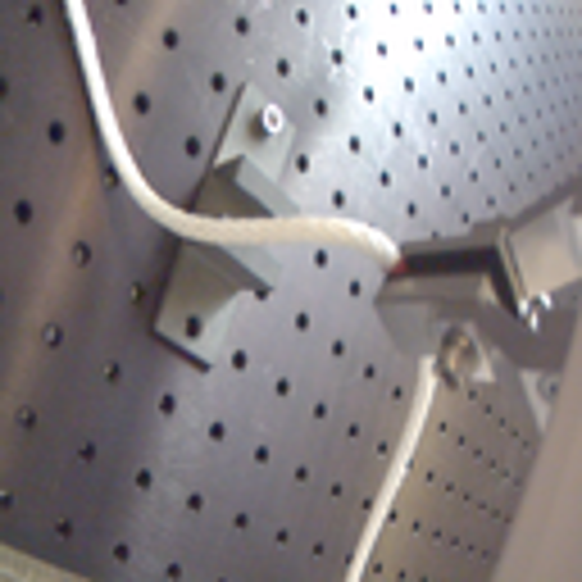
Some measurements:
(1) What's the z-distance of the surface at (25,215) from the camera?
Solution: 6.5 inches
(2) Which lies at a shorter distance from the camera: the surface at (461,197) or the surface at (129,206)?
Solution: the surface at (129,206)
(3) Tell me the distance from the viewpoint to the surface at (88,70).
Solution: 6.1 inches
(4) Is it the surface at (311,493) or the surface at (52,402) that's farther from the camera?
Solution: the surface at (311,493)
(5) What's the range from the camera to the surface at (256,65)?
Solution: 8.0 inches
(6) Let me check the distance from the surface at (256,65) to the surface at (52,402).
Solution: 5.3 inches
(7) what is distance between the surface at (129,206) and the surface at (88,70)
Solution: 1.6 inches
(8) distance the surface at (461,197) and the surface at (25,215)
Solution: 9.9 inches
